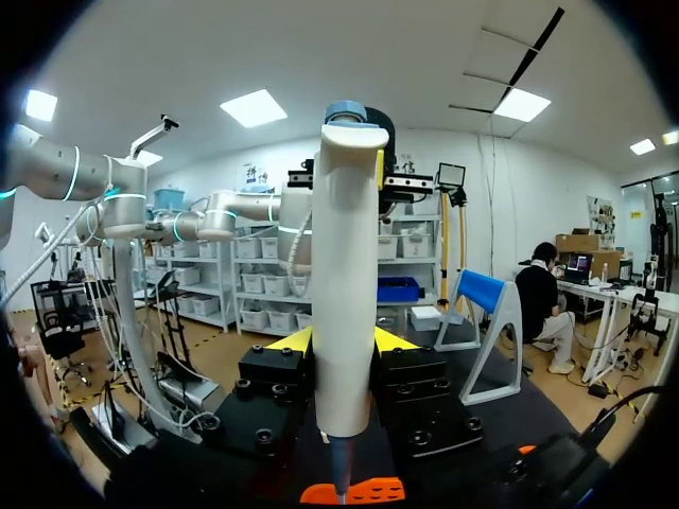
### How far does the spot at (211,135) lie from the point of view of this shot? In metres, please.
2.435 metres.

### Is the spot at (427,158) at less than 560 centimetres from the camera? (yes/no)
Yes.

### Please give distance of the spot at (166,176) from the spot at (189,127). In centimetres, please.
211.7 centimetres.

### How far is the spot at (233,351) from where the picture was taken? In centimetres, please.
199.5 centimetres.

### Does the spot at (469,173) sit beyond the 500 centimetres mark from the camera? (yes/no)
No.

